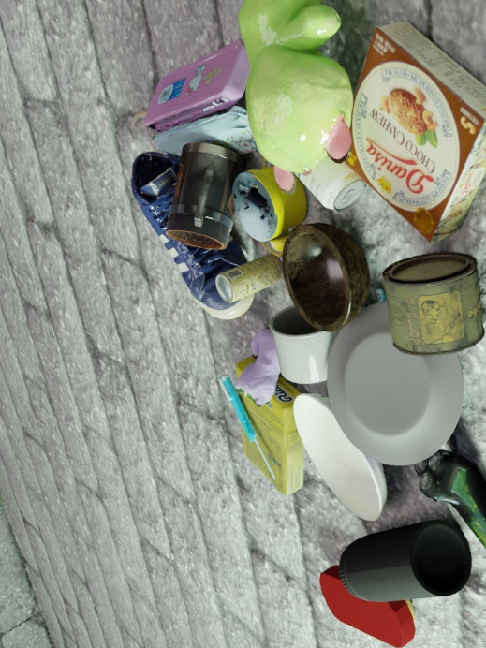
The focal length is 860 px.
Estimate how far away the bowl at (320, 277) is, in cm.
95.1
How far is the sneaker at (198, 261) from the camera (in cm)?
109.6
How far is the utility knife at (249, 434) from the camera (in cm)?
120.7
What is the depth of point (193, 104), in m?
0.990
